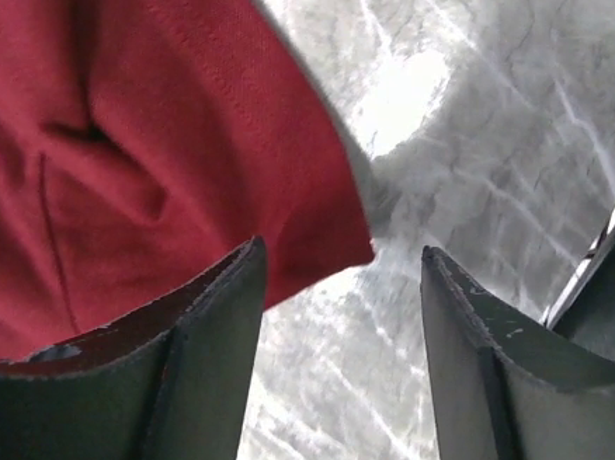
Exercise: find the lateral displacement from the fingertips to the maroon cloth at 121,124. Tell me briefly.
Answer: Should be 2.4 inches to the left.
What's the forward offset of the maroon cloth at 121,124 from the fingertips along the tool axis? Tell me briefly.
Answer: 1.0 inches or so.
